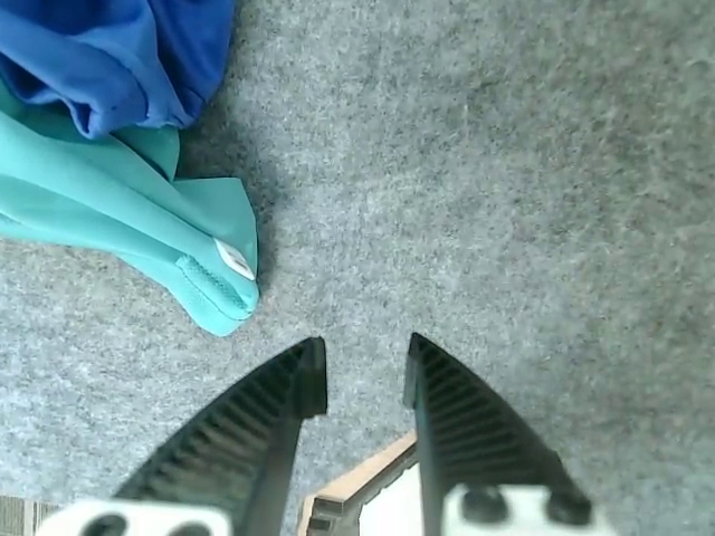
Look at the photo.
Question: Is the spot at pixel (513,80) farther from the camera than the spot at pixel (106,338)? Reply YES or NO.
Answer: NO

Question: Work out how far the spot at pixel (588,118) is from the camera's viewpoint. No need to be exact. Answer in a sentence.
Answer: From the viewpoint of this photo, the spot at pixel (588,118) is 186 millimetres away.

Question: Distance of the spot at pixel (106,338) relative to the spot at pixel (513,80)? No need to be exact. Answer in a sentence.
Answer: The real-world distance between the spot at pixel (513,80) and the spot at pixel (106,338) is approximately 195 millimetres.

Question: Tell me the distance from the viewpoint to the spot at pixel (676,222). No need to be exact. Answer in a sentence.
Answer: Seen from the camera, the spot at pixel (676,222) lies at a depth of 199 millimetres.

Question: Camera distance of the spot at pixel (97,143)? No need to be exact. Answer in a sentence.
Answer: The spot at pixel (97,143) has a depth from the camera of 136 millimetres.

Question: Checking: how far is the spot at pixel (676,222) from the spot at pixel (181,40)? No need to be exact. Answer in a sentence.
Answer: Measured in 3D, the distance from the spot at pixel (676,222) to the spot at pixel (181,40) is 196 millimetres.

